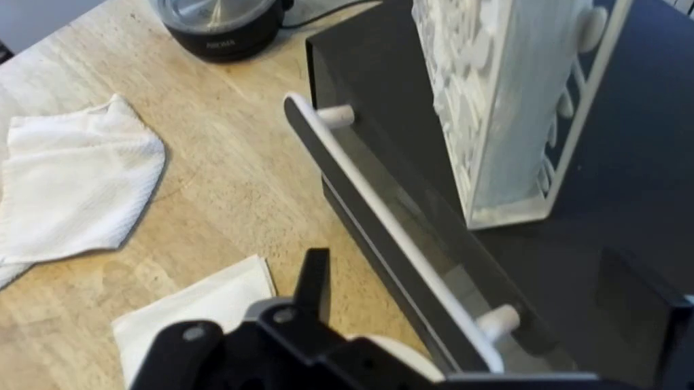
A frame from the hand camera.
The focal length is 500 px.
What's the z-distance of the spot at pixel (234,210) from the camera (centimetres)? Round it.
51 cm
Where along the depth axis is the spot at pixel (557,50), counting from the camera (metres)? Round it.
0.16 m
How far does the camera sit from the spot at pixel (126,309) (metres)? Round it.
0.47 m
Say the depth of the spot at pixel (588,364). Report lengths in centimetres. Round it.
21 cm
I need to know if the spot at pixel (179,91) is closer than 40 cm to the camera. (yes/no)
no
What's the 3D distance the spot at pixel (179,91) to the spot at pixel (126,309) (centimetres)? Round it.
26 cm
